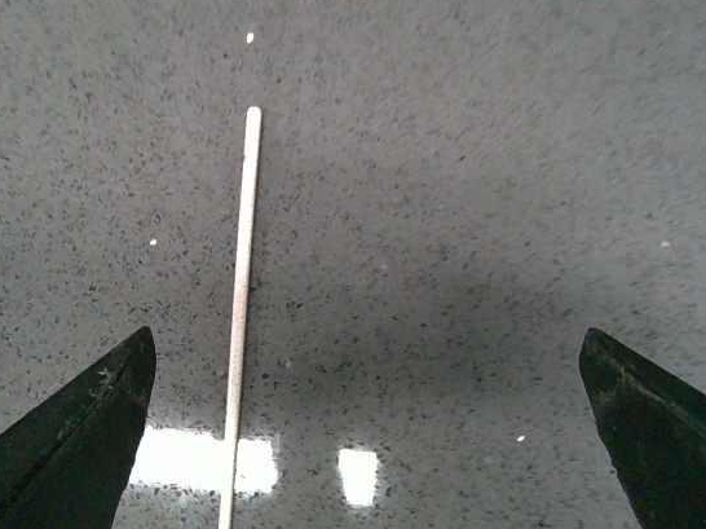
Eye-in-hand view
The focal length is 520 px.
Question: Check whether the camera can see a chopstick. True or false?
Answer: true

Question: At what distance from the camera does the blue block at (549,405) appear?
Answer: not in this picture

